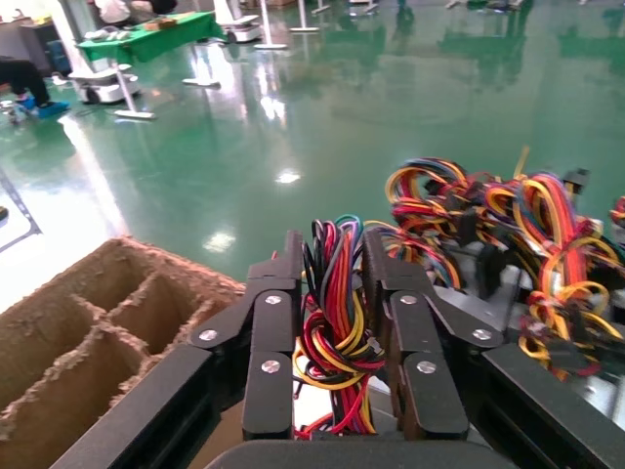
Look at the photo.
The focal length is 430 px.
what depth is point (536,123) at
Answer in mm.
Approximately 2974 mm

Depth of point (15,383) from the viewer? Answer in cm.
Approximately 49.8 cm

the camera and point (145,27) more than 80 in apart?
Yes

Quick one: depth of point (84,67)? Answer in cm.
Approximately 435.2 cm

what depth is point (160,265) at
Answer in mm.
Approximately 546 mm

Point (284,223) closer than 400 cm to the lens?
Yes

